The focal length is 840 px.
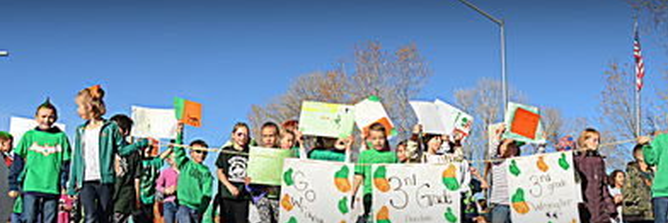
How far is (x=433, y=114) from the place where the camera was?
12.5 meters

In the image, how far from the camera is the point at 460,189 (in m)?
11.2

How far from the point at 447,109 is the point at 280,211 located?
136 inches

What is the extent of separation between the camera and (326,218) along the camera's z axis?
10598 millimetres

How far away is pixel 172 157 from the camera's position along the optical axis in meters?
12.6

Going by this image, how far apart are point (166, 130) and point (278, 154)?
297cm

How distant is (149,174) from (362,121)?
3120 mm

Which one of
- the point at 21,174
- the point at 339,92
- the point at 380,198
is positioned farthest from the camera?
the point at 339,92

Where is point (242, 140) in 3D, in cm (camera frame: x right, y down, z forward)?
(-119, 38, 1086)

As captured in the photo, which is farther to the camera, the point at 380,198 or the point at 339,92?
the point at 339,92

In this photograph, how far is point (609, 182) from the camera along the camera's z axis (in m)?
11.9

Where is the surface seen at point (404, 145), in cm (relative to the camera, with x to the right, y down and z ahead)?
(100, 49, 1195)

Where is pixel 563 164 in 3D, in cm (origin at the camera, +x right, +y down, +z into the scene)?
(288, 67, 1068)

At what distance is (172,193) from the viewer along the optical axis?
1158 centimetres

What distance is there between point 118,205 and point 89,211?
907mm

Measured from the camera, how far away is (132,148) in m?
9.05

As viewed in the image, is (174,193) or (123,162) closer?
(123,162)

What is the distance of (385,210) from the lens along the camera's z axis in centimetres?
1079

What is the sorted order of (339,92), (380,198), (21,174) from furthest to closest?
(339,92), (380,198), (21,174)

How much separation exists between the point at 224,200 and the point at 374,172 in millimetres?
1964

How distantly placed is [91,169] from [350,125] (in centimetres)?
371

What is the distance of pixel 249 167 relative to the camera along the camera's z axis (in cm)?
1050

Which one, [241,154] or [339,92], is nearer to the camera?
[241,154]
